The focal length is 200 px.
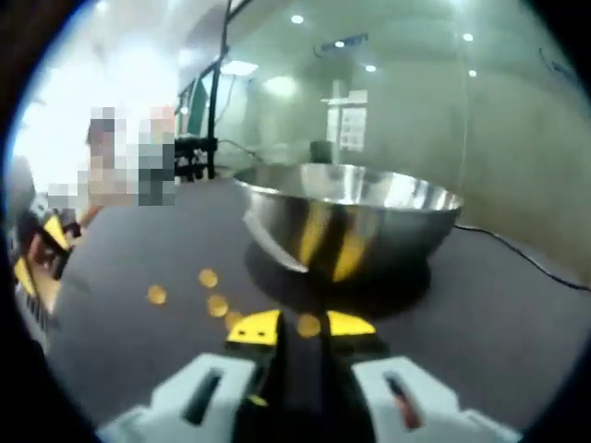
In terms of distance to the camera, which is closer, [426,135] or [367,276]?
[367,276]

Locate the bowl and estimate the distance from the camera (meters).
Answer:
(348,227), 0.086 meters

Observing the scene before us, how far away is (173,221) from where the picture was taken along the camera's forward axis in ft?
0.921

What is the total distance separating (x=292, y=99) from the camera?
697 mm

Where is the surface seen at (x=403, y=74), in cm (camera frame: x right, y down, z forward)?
(27.8, -41.4, 36.5)

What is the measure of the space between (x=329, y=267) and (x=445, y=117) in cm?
49.8

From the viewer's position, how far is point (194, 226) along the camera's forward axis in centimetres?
26.6

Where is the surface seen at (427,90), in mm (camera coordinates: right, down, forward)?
(322, -344, 338)

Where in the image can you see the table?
(516, 313)

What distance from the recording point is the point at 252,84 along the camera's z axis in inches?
34.01

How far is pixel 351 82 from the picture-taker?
49.2 cm

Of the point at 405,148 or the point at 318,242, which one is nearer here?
the point at 318,242

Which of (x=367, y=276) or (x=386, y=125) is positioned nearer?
(x=367, y=276)

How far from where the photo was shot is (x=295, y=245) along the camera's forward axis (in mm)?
104

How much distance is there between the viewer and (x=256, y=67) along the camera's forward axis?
807 millimetres

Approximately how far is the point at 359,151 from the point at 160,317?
0.616 metres

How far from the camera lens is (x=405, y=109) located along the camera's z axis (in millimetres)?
405

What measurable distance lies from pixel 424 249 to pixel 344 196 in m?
0.148

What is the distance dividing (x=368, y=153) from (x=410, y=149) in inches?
5.35
